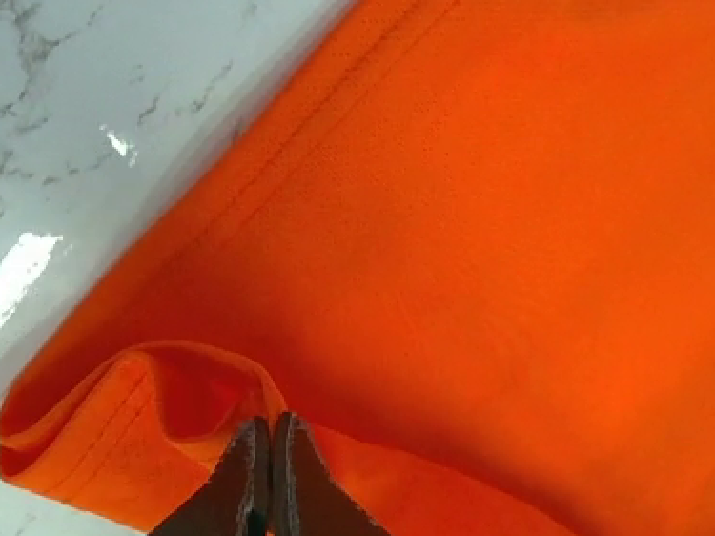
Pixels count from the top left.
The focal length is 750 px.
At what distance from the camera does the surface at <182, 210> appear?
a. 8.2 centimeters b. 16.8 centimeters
b
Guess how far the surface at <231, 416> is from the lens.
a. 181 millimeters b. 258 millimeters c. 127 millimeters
a
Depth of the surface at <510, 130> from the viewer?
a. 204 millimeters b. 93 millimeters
a
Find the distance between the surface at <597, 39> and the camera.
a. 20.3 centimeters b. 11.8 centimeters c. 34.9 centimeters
a
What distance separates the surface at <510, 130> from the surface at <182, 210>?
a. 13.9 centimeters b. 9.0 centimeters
b
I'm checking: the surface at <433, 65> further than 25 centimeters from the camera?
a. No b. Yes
a
